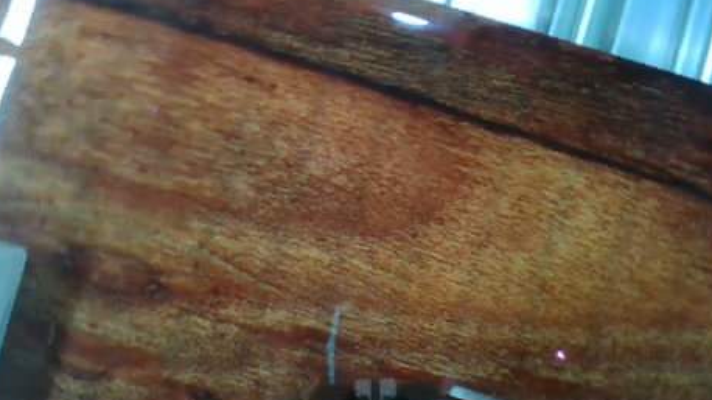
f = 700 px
Q1. I want to know how far the surface at (185, 5) is from the camera.
A1. 43.4cm

Q2. What's the depth to the surface at (10, 224)?
A2. 43.5cm

Q3. Range to the surface at (423, 364)?
A3. 42.5cm

Q4. How far is the surface at (698, 251) away from the surface at (108, 78)?
A4. 37.4cm

